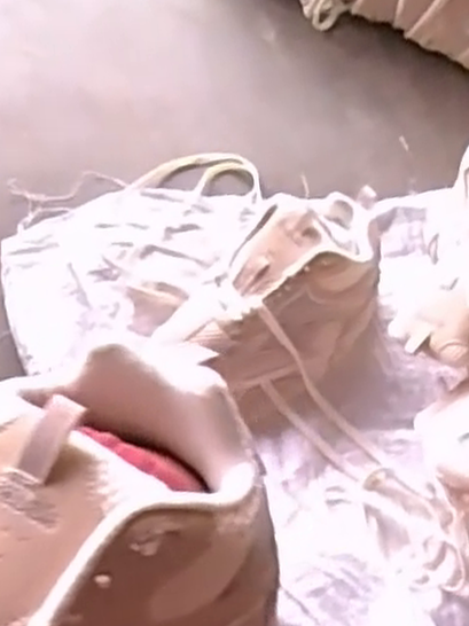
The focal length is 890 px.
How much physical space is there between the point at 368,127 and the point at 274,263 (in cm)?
26.2

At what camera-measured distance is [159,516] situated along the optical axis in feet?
0.90

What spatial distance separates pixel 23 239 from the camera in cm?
90.4

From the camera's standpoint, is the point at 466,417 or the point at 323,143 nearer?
the point at 466,417

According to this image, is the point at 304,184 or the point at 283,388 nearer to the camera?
the point at 283,388

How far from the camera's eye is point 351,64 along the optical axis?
979mm

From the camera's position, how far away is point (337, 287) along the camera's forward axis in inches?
30.45

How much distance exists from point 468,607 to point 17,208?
0.57m

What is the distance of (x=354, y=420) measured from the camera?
0.81 meters

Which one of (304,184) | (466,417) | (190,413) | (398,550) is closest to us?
(190,413)

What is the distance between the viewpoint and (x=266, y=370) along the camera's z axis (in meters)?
0.80

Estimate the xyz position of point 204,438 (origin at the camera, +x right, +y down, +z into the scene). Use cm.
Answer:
(-1.0, 4.4, 32.8)

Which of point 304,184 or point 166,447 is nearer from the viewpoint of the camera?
point 166,447

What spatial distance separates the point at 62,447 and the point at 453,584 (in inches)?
20.53

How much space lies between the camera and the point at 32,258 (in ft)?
2.92

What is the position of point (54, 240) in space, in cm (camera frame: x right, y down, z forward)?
(-17.6, -7.4, 90.0)

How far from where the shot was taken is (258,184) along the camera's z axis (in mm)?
932

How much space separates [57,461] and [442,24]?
77.6 centimetres

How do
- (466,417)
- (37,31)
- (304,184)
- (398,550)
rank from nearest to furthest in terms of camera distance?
(466,417)
(398,550)
(304,184)
(37,31)

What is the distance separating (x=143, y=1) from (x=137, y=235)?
319 millimetres

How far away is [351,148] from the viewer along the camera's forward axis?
3.120ft

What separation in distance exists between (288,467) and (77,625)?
1.724 feet

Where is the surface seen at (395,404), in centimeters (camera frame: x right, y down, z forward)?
(14.5, 8.1, 80.0)
